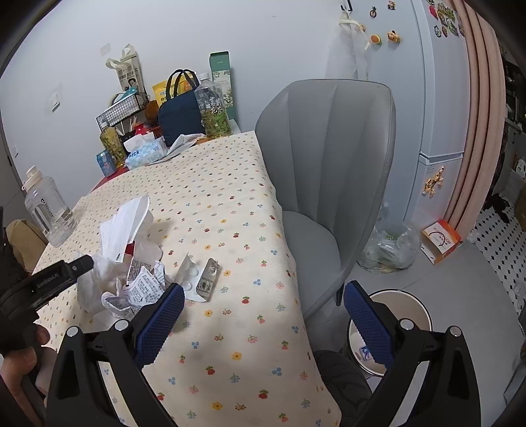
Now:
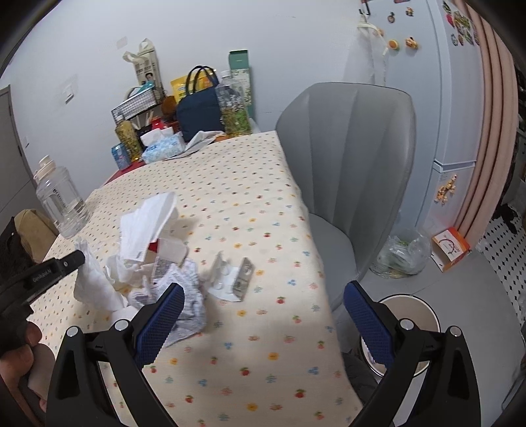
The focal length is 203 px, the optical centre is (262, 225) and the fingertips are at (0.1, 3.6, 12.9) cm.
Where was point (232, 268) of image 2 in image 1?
[201, 269]
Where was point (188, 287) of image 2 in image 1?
[155, 288]
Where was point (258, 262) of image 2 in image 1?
[226, 263]
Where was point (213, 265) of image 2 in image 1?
[181, 266]
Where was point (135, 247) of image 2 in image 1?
[114, 252]
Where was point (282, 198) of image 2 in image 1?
[254, 197]
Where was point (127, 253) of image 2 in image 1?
[107, 258]
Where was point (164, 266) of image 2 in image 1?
[138, 269]
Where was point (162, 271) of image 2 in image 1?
[136, 274]
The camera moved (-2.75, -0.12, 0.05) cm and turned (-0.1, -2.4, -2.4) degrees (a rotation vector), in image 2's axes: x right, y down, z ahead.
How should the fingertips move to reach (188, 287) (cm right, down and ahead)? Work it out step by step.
Same point in image 1: (155, 288)
Lens distortion: too large to triangulate
Estimated depth ≈ 15.7 cm
Right of the camera ≈ -6.3 cm
Down from the camera ≈ 5.3 cm
Offset = (right, down, depth) − fingertips = (-6.3, 5.3, 15.7) − (0.1, 3.6, 12.9) = (-6.4, 1.7, 2.8) cm
Between the fingers? no
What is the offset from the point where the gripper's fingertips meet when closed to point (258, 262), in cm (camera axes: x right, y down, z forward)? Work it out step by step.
Same point in image 1: (226, 263)
Lens distortion: small
With the camera's turn undone = (226, 263) rotated by (0.1, 2.4, 2.4) degrees = (233, 261)
Disparity in x = 233 − 258 = -25 px
Pixels from centre = 233 − 262 = -29 px
Depth = (focal length × move right − pixels from centre × move ahead) ÷ disparity = (203 × (-2.75) − (-29) × 0.05) ÷ (-25) = (-558.25 − (-1.45)) ÷ (-25) = -556.8 ÷ (-25) = 22.3 cm
Right of the camera = (x − centre x) × depth ÷ focal length = (258 − 262) × 22.3 ÷ 203 = -0.4 cm
Down from the camera = (y − centre y) × depth ÷ focal length = (262 − 225) × 22.3 ÷ 203 = 4.1 cm
Offset = (right, down, depth) − fingertips = (-0.4, 4.1, 22.3) − (0.1, 3.6, 12.9) = (-0.5, 0.5, 9.4) cm
Between the fingers? no
